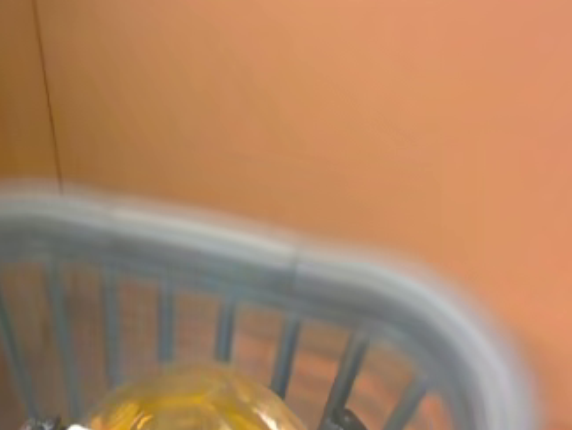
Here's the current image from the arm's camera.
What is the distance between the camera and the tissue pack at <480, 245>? I can't answer that: there isn't a tissue pack in the photo.
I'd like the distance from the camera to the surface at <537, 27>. The depth is 13.8 in.
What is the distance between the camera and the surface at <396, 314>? Its depth is about 10.9 in.
